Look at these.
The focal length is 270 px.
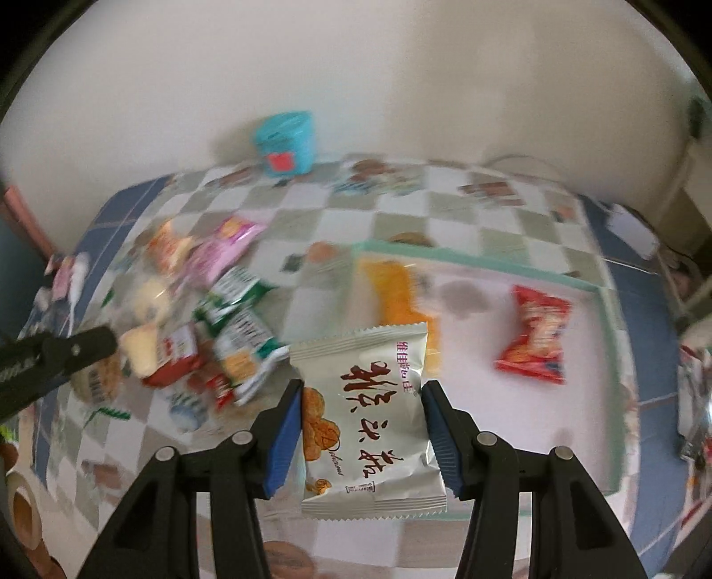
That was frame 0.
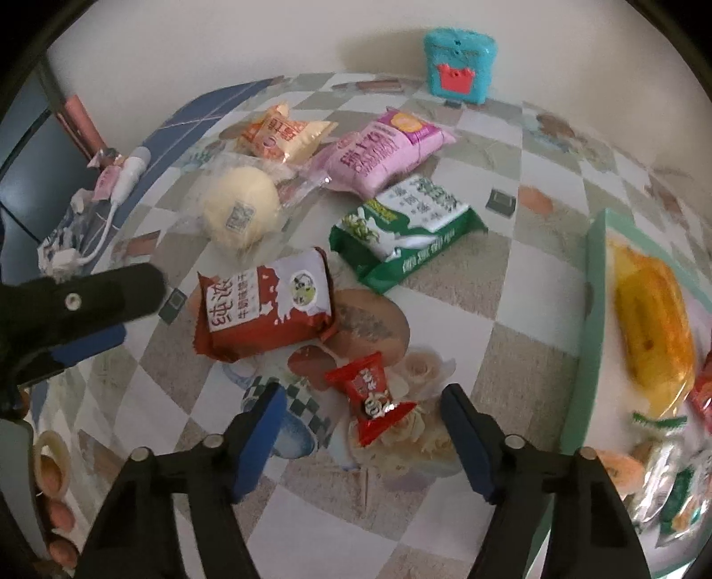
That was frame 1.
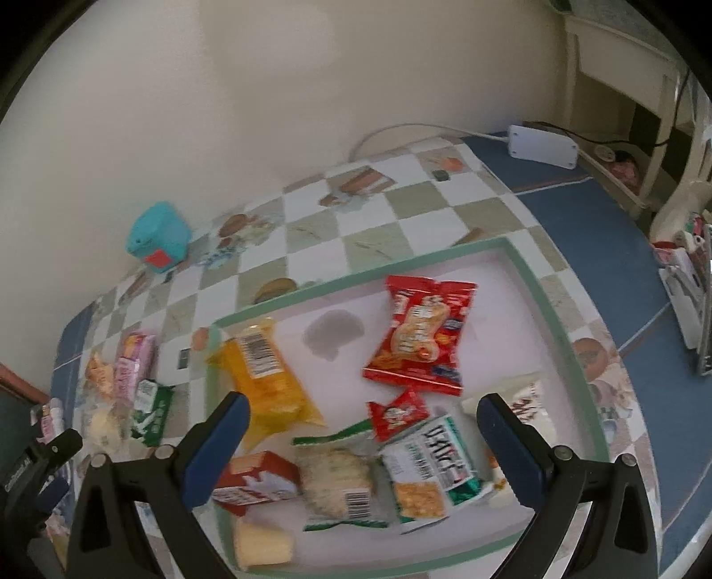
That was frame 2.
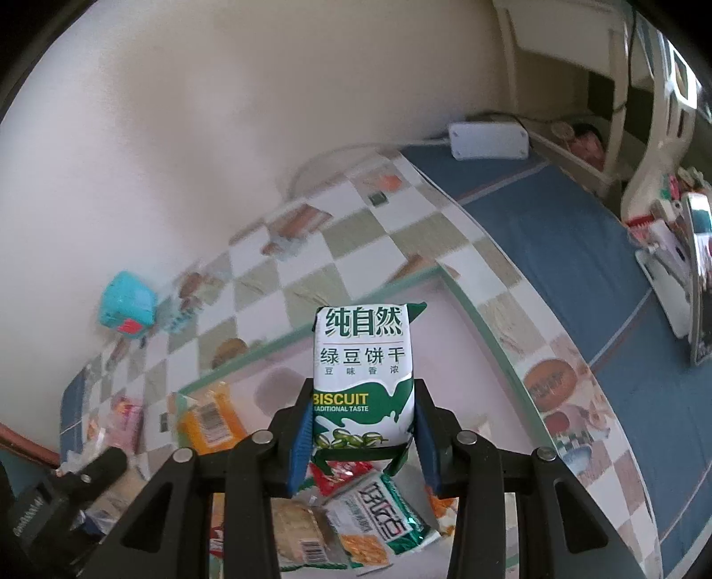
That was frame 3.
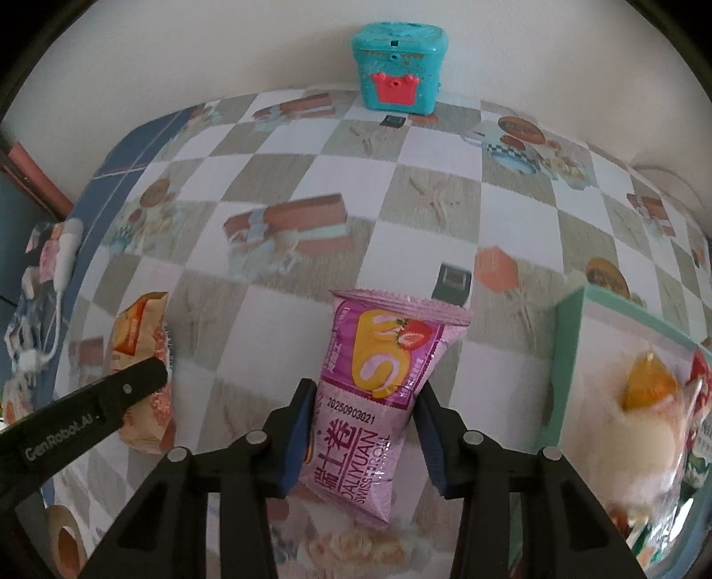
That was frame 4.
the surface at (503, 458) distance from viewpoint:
62 mm
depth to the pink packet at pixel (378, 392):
94 mm
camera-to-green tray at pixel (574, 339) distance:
107 mm
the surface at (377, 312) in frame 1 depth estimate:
142 mm
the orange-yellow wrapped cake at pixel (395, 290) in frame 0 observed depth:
215 mm
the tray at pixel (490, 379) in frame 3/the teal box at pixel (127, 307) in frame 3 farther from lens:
the teal box
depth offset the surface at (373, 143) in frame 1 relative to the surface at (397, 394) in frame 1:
25 mm
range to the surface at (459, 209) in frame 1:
133 mm
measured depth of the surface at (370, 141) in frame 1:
150 mm
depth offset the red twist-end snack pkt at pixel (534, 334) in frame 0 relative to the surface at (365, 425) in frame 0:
96 mm
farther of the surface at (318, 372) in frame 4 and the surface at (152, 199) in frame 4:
the surface at (152, 199) in frame 4
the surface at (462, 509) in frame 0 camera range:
166 mm
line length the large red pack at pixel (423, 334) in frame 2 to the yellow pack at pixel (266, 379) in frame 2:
113 mm
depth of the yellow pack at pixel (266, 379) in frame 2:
183 mm
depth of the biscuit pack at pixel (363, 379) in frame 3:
103 mm
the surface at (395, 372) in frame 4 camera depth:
95 mm
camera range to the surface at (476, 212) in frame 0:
325 mm
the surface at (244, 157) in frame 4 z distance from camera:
208 mm
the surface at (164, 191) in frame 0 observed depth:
403 mm
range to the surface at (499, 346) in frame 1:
127 mm
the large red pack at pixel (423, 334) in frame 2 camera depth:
176 mm
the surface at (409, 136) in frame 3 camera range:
363 mm
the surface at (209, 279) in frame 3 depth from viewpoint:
351 mm
